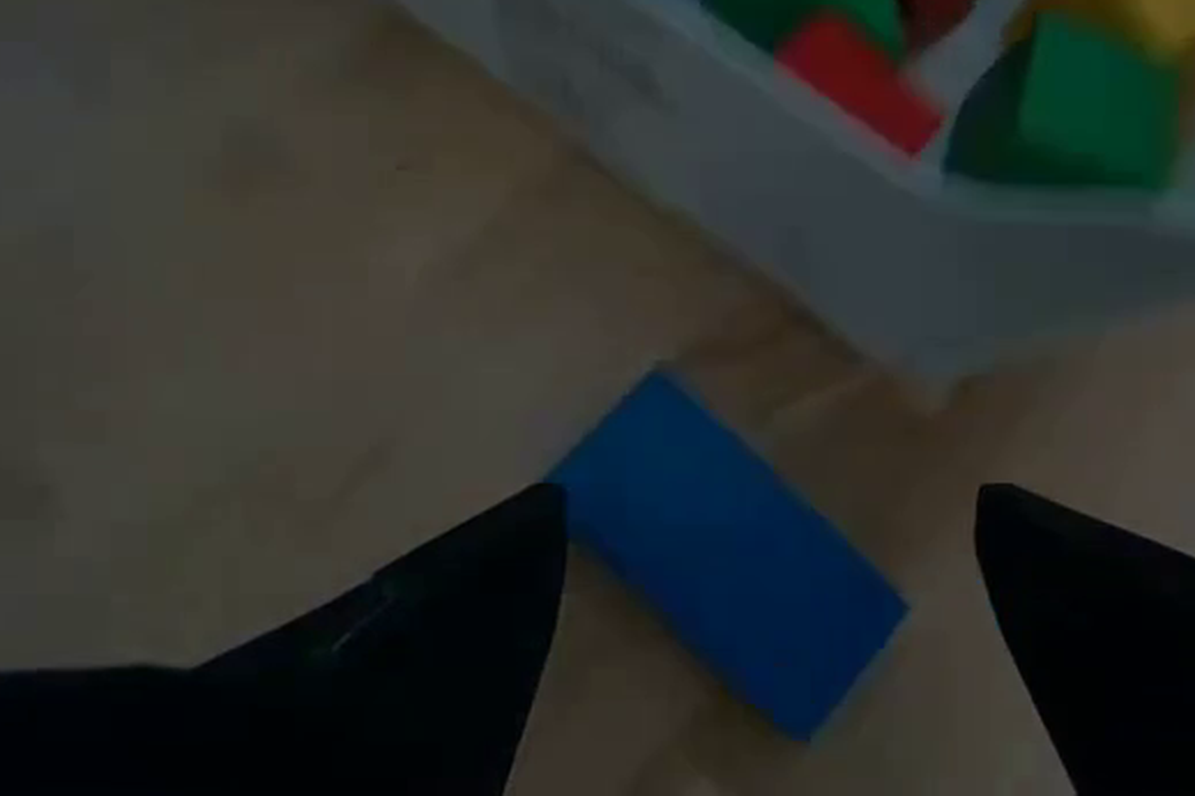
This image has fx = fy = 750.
Q: What's the distance to the blue bar block located at (724, 550) from the camera position?
Options: 0.13 m | 0.20 m | 0.30 m
A: 0.13 m
Q: Looking at the blue bar block located at (724, 550), how wide is it in meters?
A: 0.03 m
Q: Could you tell me how long the blue bar block located at (724, 550) is in the real world?
Options: 0.06 m | 0.30 m | 0.14 m | 0.66 m
A: 0.06 m
